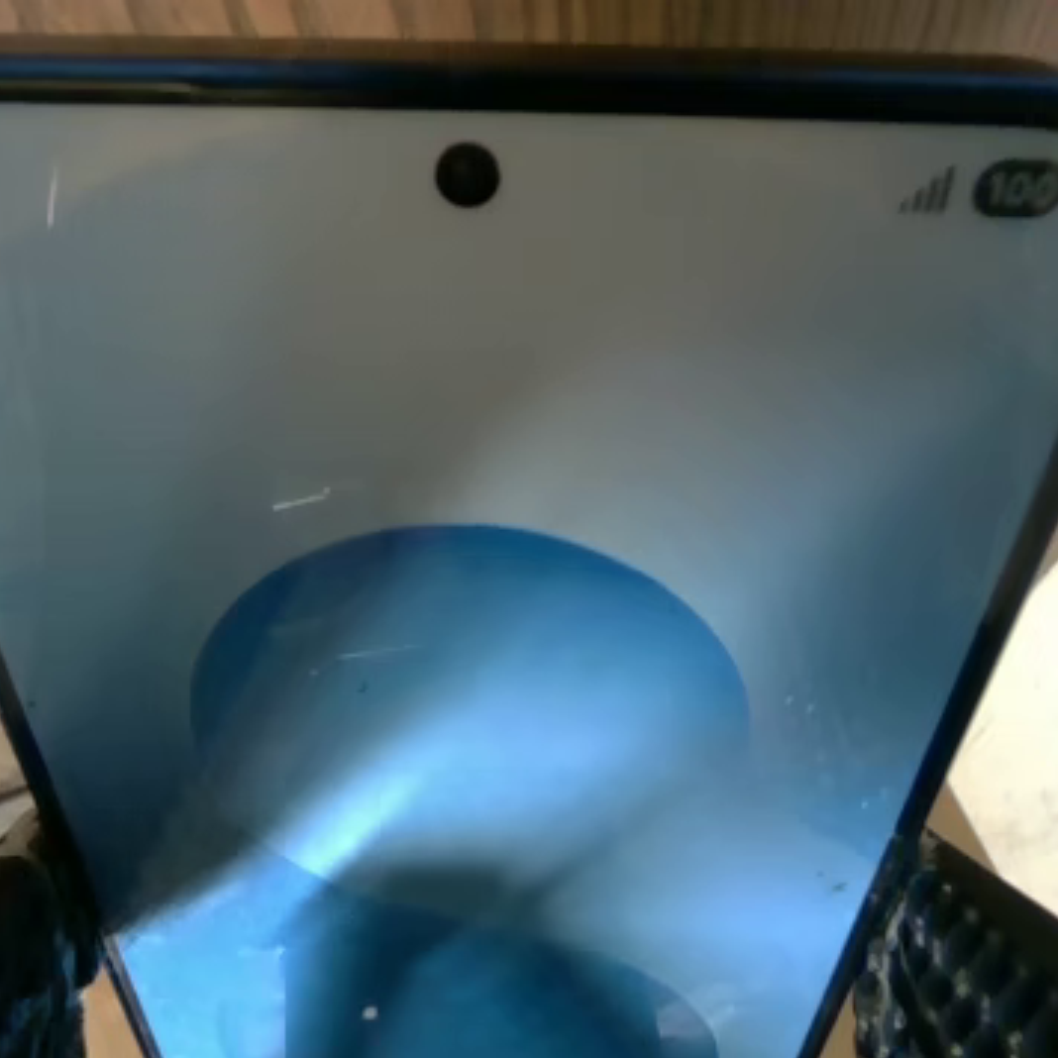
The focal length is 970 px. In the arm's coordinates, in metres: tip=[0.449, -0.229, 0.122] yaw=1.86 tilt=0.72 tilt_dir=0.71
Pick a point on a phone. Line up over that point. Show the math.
Phone: pixel (491, 399)
Where the gripper would land: (473, 877)
Offset right in the image ≈ 0.008 m
Offset up in the image ≈ 0.048 m
Image right, in the arm's axes = (cos(yaw), sin(yaw)) = (cos(1.86), sin(1.86)) = (-0.285, 0.958)
Image up, in the arm's axes = (-sin(yaw), cos(yaw)) = (-0.958, -0.285)
Move = offset right × image right + offset up × image up = 0.008 × (-0.285, 0.958) + 0.048 × (-0.958, -0.285) = (-0.048, -0.006) m
New position = tip + move = (0.449, -0.229) + (-0.048, -0.006) = (0.401, -0.235) m
Length of the move = √((-0.048)² + (-0.006)²) = 0.048 m
Lined up before moving (within 0.02 m)? 0.048 ≥ 0.02, so no
